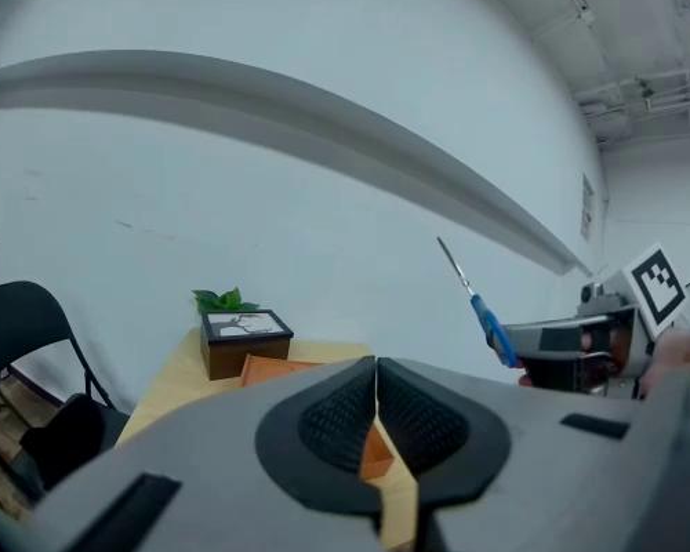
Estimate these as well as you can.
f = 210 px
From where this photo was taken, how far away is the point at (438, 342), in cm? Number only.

95.2

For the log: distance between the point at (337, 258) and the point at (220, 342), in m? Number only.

0.443

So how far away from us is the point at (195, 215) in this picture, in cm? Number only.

58.6

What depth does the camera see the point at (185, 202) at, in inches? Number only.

22.4

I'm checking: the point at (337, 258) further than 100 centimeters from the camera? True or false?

False

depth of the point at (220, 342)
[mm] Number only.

431

